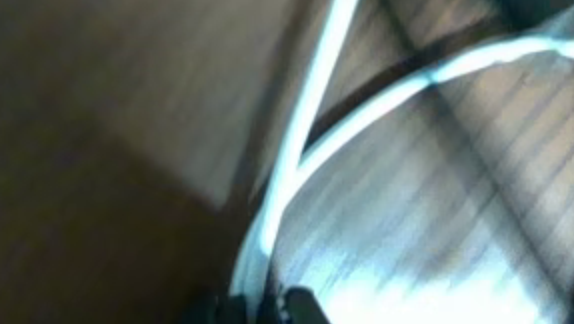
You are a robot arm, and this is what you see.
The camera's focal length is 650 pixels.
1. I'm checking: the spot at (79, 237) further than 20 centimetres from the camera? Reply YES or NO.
NO
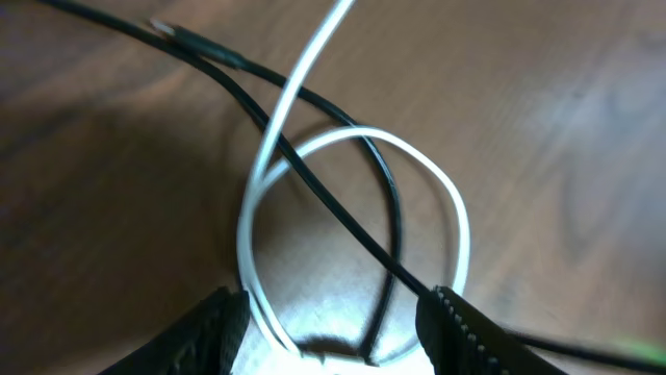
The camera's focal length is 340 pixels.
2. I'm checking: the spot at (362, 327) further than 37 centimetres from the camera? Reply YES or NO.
NO
